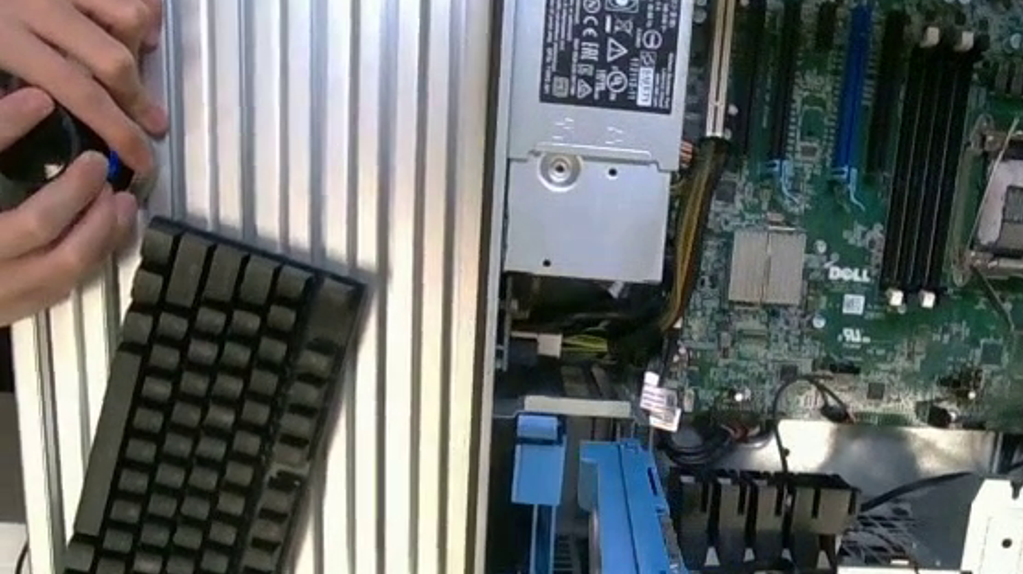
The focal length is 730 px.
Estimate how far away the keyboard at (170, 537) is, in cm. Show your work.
Physical size ≈ 12.3 cm
Edges: (78, 513), (281, 566)
Size in pixels = √((281 − 78)² + (566 − 513)²) = 210 px
Distance = focal length × physical size ÷ size in pixels = 730 × 12.3 ÷ 210 = 42.8 cm
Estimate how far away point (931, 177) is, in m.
0.439
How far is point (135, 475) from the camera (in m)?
0.427
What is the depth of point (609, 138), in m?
0.279
